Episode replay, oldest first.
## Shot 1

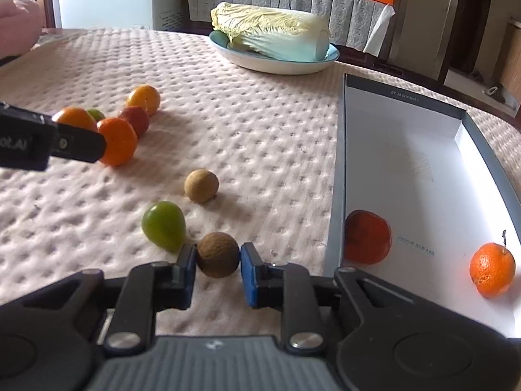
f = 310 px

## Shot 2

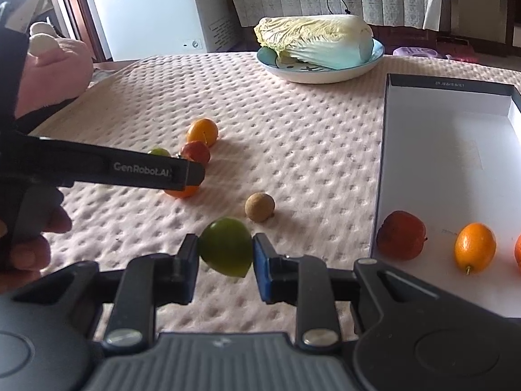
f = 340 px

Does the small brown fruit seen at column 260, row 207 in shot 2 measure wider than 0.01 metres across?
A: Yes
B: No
A
